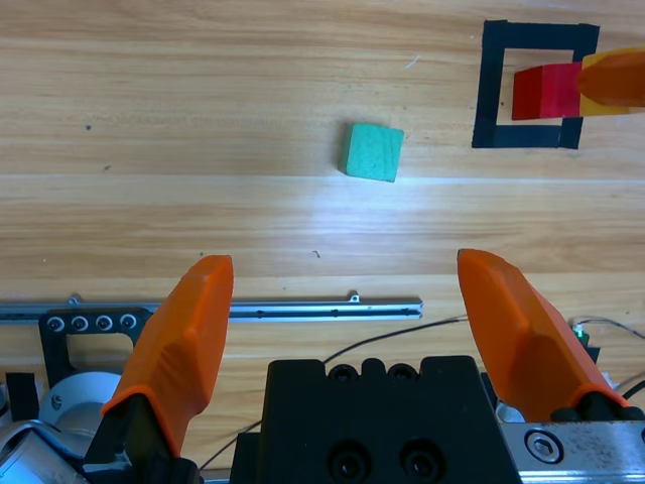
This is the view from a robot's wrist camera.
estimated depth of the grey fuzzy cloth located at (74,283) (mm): grey fuzzy cloth not found
table position in the image: (301,197)
pixel (489,134) z-depth (mm): 350
Euclidean distance pixel (344,133) to pixel (254,398) (mm): 270
